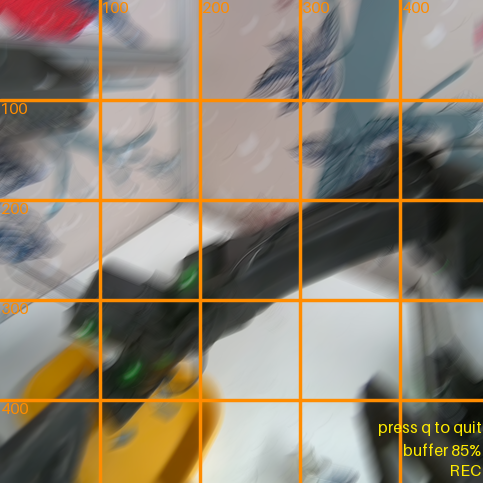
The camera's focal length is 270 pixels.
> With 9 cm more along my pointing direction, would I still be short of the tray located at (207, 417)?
Yes
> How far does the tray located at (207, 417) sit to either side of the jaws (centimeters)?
That's 2.0 cm left.
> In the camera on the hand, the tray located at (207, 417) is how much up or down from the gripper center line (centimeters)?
I'd say 28.9 cm down.
